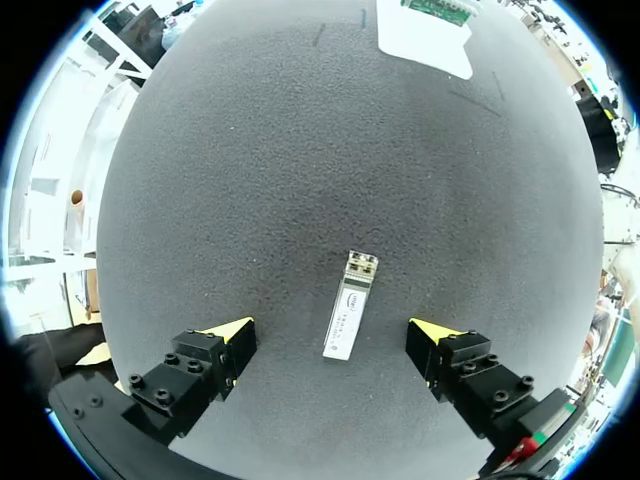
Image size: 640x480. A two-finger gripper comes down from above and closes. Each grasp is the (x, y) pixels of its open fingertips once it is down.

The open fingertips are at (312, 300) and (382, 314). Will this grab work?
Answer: Yes

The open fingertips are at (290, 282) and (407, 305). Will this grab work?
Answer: Yes

